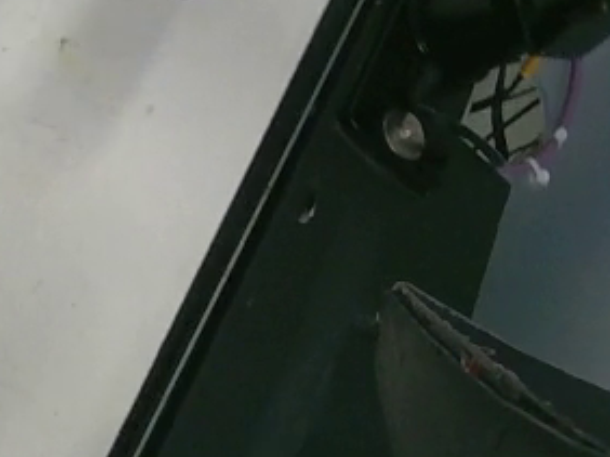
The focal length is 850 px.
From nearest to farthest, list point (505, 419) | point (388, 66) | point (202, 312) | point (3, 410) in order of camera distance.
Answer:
point (505, 419) → point (3, 410) → point (202, 312) → point (388, 66)

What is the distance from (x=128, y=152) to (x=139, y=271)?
5.4cm

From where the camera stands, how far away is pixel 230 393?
37.8cm

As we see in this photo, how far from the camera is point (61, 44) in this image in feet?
1.19

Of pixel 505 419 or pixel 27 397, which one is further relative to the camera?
pixel 27 397

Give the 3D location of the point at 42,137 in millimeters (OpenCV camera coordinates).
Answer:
(-111, -38, 347)

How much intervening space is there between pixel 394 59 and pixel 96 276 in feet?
0.73

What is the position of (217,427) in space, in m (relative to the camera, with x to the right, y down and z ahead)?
(-0.038, 0.086, 0.370)

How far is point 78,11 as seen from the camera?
37.2 centimetres

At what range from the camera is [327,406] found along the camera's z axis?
41.1cm

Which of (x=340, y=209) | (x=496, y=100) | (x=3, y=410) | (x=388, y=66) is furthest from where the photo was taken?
(x=496, y=100)

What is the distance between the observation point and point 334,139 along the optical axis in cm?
45.3

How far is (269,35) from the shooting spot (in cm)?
44.4

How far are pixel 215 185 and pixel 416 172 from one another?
13.1 cm

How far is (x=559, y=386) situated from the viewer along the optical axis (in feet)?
0.33

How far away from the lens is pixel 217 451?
0.37 m

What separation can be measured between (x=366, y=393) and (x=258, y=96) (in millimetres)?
156

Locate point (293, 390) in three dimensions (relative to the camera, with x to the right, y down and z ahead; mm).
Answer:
(-7, 75, 400)

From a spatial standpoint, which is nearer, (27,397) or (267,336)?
(27,397)

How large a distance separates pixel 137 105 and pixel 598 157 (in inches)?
13.89

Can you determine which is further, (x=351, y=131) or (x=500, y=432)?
(x=351, y=131)

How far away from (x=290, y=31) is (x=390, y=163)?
0.292ft

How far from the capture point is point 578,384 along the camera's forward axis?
0.10 meters
